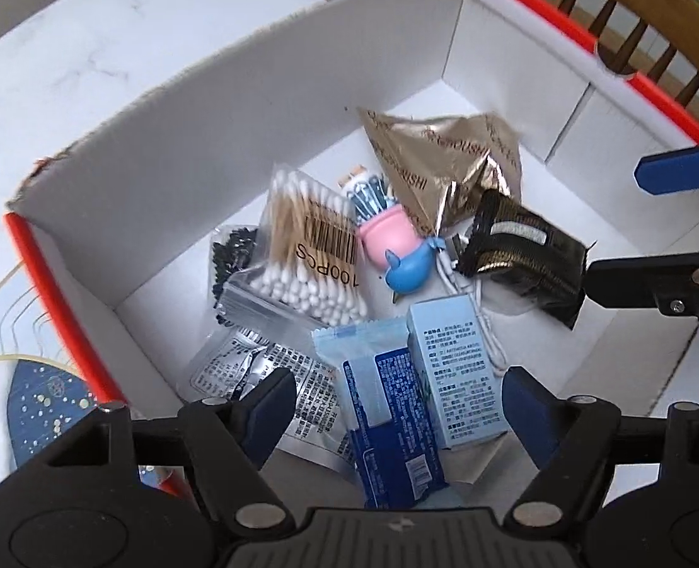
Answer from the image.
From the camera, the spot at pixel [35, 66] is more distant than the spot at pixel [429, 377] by 10.6 centimetres.
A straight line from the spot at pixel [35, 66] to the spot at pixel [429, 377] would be 41.2 centimetres long.
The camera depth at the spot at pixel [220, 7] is 35.0 centimetres.
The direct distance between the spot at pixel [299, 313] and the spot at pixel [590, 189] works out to 19.5 centimetres.
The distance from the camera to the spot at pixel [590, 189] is 26.3 centimetres.
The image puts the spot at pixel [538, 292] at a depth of 23.7 centimetres.
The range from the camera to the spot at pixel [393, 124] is 26.7 centimetres.
